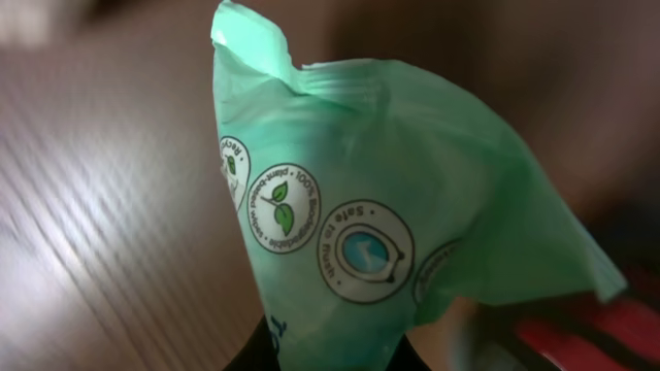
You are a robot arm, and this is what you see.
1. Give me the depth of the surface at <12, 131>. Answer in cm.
Its depth is about 14.2 cm.
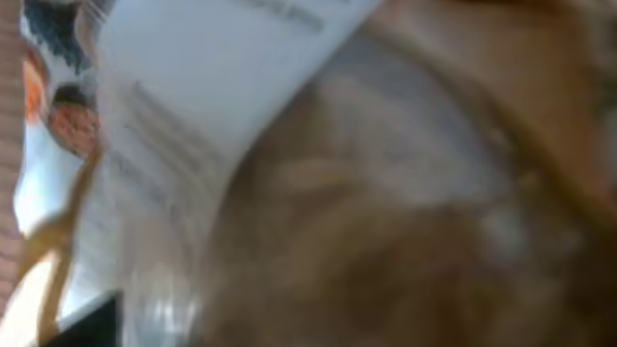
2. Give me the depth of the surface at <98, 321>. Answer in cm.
Its depth is about 7.7 cm.
